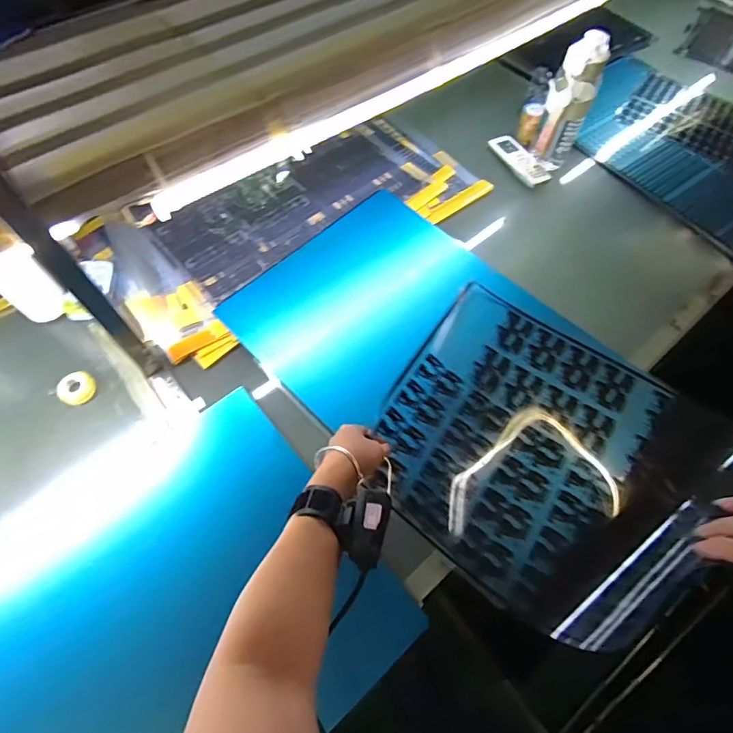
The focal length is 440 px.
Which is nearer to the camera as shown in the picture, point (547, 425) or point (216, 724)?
point (216, 724)

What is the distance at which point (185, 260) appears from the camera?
30.52 inches

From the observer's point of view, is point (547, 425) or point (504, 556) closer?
point (504, 556)

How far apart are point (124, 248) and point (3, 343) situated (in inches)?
9.79

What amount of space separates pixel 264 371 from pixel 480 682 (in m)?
0.826

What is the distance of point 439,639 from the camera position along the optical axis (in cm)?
99.8

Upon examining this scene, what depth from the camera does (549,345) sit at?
73.6 cm

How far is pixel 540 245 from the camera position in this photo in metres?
1.078

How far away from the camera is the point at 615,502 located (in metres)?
0.617

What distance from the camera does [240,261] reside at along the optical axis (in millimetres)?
784

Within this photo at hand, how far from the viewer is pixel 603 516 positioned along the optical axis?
606 mm

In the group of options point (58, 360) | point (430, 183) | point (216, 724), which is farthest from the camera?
point (430, 183)

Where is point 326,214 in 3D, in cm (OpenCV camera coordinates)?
(-7.6, -28.8, 83.8)

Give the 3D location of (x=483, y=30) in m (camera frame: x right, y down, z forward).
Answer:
(0.170, -0.488, 0.641)

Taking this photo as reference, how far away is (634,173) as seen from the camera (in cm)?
105.3

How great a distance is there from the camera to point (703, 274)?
33.32 inches

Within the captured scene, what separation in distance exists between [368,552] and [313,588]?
70mm

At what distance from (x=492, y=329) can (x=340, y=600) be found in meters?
0.499

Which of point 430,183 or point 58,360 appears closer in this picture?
point 58,360

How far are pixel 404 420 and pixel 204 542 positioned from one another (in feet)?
1.255

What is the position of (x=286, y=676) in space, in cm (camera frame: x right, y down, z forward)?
(-5.4, 21.0, 29.9)

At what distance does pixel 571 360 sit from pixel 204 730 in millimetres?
674

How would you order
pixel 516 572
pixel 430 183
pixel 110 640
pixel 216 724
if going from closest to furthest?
pixel 216 724 → pixel 516 572 → pixel 110 640 → pixel 430 183
